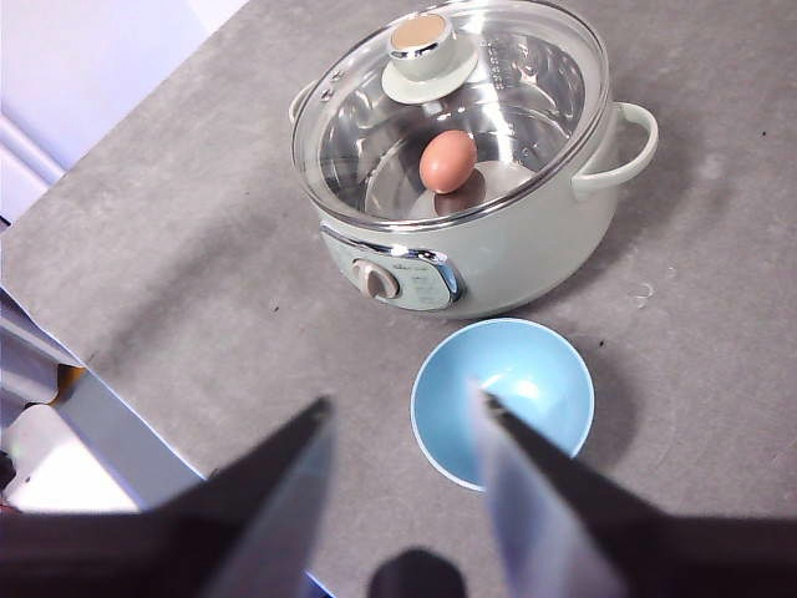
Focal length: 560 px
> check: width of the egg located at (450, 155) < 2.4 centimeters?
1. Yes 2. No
2
